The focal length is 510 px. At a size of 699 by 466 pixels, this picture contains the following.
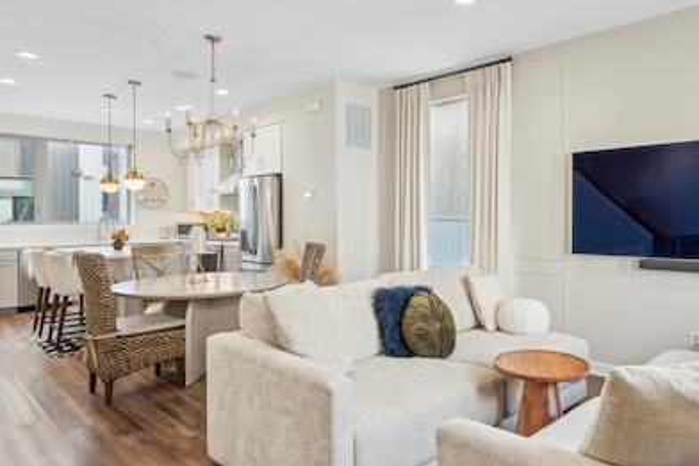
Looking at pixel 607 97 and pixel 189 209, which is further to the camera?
pixel 189 209

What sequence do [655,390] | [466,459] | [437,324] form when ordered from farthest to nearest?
[437,324] > [466,459] > [655,390]

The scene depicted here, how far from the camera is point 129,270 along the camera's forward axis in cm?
675

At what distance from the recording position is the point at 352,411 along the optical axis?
1.97m

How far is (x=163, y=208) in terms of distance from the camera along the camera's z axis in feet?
28.3

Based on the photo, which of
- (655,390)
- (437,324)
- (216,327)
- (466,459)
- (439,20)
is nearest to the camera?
(655,390)

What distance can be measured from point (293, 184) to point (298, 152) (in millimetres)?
376

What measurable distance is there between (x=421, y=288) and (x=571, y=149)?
1909 millimetres

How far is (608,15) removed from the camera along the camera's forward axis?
3.39 m

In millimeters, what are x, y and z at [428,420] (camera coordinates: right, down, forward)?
(361, 820, 2211)

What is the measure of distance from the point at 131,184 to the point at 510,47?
4.27 m

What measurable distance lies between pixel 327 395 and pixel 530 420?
1075 mm

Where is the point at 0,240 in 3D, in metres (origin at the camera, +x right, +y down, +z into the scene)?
(-4.62, 0.08, 7.51)

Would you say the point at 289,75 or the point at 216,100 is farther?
the point at 216,100

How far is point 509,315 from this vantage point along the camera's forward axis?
3309 millimetres

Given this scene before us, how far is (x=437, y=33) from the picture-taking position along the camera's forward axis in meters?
3.84

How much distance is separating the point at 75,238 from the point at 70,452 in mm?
5689

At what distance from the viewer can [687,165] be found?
3.24 meters

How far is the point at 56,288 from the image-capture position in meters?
5.50

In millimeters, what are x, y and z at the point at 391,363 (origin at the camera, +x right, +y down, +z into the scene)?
(245, 707, 2762)

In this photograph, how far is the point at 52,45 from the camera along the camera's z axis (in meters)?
4.47

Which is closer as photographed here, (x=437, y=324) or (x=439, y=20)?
(x=437, y=324)

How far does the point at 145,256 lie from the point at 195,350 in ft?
5.27
